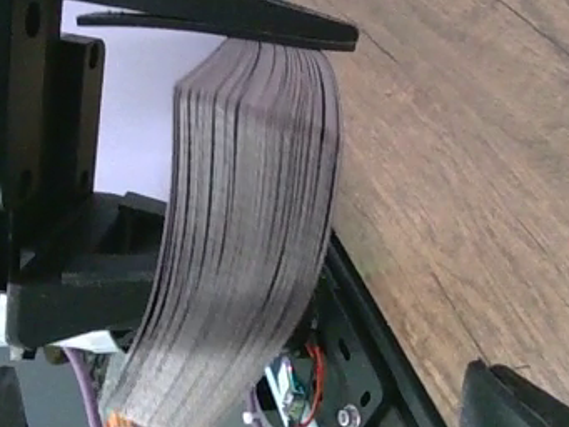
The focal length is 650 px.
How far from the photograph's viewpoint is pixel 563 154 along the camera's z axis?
0.310 meters

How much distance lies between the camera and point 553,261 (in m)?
0.308

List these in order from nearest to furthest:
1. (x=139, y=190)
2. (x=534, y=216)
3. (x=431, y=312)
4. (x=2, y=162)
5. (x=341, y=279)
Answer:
1. (x=2, y=162)
2. (x=534, y=216)
3. (x=431, y=312)
4. (x=341, y=279)
5. (x=139, y=190)

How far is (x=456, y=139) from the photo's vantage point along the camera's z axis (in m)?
0.371

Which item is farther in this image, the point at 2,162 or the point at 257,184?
the point at 2,162

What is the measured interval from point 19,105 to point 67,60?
22 mm

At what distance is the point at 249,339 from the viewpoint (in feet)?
0.358

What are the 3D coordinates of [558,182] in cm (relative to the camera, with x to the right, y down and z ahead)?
(12.5, -1.5, 31.0)

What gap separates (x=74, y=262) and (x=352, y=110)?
1.074 feet

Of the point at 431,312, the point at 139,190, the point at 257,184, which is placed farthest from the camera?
the point at 139,190

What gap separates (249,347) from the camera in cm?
11.0

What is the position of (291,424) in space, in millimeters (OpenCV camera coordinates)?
(4, 142, 452)

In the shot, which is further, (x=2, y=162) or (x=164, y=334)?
(x=2, y=162)

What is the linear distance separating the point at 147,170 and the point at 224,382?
2.093 feet

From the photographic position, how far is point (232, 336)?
108 millimetres

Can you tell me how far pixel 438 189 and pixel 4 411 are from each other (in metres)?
0.320

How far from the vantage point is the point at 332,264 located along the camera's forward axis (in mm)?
459

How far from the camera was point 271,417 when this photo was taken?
49.3cm

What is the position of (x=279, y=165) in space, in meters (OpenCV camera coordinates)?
(-0.001, -0.008, 0.105)

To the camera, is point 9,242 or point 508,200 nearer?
point 9,242

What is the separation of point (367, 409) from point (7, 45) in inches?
12.53

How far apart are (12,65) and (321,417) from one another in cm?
34.9

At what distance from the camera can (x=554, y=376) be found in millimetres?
302
